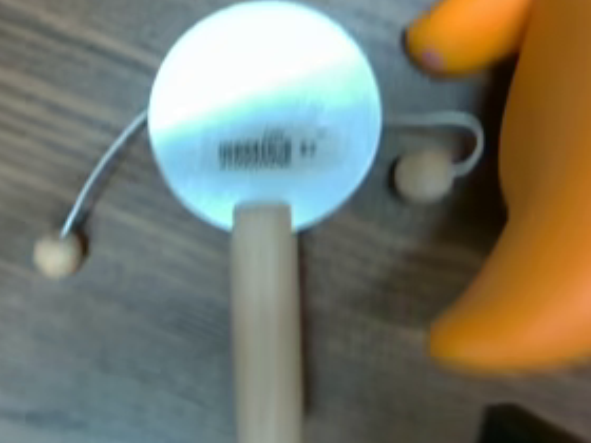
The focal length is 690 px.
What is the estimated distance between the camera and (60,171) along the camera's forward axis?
0.16m

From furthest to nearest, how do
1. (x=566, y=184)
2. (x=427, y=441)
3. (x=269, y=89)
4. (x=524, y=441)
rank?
(x=427, y=441) > (x=269, y=89) > (x=566, y=184) > (x=524, y=441)

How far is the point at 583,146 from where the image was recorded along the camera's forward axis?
0.384 ft

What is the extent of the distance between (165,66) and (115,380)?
78mm

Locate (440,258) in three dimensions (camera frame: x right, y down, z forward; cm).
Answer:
(3.1, 0.8, 16.4)

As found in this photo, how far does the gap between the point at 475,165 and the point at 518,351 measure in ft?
0.18

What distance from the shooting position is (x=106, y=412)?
0.17 metres

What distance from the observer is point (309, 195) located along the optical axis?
14.9 centimetres

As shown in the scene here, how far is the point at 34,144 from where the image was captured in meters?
0.16

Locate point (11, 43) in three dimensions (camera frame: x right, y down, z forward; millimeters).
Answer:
(-68, -43, 154)

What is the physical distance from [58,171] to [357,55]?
74 millimetres

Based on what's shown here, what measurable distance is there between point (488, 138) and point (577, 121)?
42 mm

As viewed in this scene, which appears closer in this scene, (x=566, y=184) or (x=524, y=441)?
(x=524, y=441)

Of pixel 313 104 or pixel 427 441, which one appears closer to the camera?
pixel 313 104

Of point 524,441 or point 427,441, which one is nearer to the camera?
point 524,441

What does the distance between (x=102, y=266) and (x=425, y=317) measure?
76mm

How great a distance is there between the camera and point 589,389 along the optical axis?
0.17 meters

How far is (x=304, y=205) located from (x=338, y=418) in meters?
0.05

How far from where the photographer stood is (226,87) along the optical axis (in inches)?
5.79

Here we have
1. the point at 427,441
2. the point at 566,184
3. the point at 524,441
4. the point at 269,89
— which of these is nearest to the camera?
the point at 524,441

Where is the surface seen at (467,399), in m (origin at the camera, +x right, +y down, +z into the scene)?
(0.038, 0.040, 0.169)

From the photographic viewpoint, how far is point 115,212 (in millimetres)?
160

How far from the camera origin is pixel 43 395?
16.6cm
